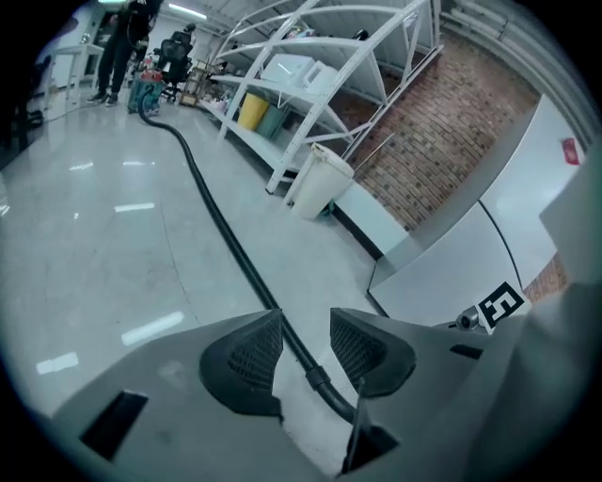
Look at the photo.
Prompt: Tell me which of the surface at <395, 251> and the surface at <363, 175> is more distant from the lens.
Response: The surface at <363, 175>.

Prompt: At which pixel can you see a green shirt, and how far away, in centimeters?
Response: I can't answer that: there isn't a green shirt in the photo.

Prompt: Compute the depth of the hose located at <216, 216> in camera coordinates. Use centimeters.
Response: 46.6 cm.

